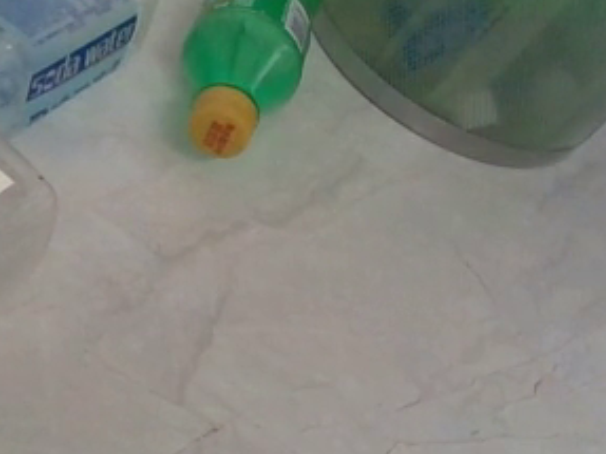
Which of the green bottle at (245,49) or the yellow cap at (222,108) would be the wrong answer to 'which is bigger in real life?'
Format: JSON
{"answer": "the yellow cap"}
With a close-up lens at one fixed working distance, which of the green bottle at (245,49) or the yellow cap at (222,108) would take less scanning to image completely? Format: JSON
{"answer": "the yellow cap"}
